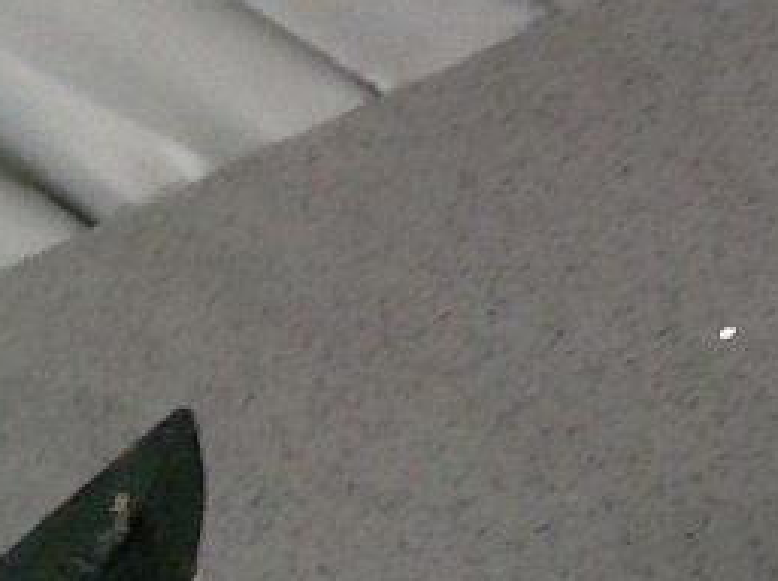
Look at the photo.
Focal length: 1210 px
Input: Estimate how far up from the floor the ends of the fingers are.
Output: About 21.0 cm
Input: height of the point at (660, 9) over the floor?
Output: About 0.0 cm
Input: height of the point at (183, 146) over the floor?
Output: About 1.7 cm
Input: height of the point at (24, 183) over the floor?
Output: About 2.4 cm
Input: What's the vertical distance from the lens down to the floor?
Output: About 29.5 cm
